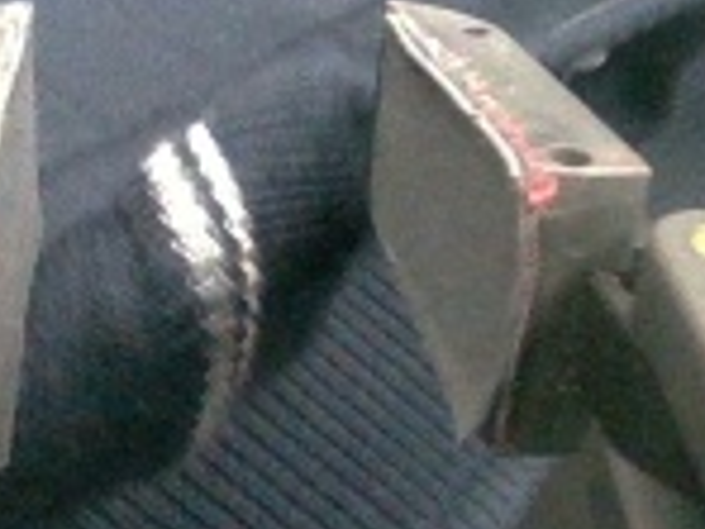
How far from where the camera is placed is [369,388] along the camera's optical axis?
0.603 ft

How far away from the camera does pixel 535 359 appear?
0.087 meters

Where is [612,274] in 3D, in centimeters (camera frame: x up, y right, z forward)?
(0.0, 1.9, 8.5)

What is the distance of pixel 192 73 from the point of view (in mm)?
206

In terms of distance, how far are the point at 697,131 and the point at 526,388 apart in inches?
6.87

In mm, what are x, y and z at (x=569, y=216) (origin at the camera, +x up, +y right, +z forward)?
(4, 16, 83)

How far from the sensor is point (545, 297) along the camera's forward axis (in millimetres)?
85

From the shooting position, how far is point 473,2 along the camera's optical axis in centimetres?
24.8

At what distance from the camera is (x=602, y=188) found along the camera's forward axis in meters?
0.083

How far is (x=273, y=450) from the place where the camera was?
17.1 cm

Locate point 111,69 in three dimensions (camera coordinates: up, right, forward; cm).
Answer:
(3.9, -4.8, 20.0)

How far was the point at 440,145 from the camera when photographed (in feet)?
0.322

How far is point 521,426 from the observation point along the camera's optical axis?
89 millimetres
